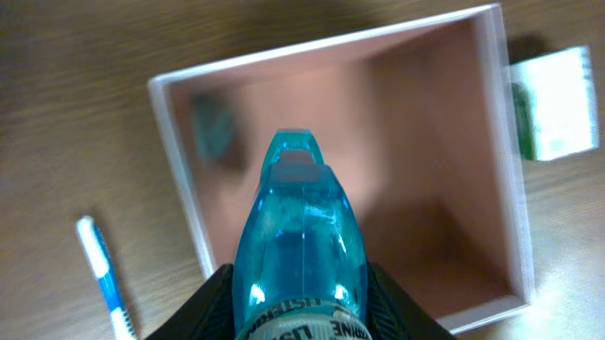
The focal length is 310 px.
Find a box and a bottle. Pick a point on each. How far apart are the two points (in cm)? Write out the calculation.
Box: pixel (393, 89), depth ≈ 26.5 cm
Bottle: pixel (301, 269), depth ≈ 7.4 cm
Difference across the image ≈ 12.3 cm
Depth difference = 26.5 − 7.4 = 19.1 cm
Total distance = √(difference across the image² + depth difference²) = √(12.3² + 19.1²) = 22.7 cm
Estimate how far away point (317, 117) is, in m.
0.263
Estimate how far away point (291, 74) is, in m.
0.247
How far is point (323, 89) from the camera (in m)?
0.260
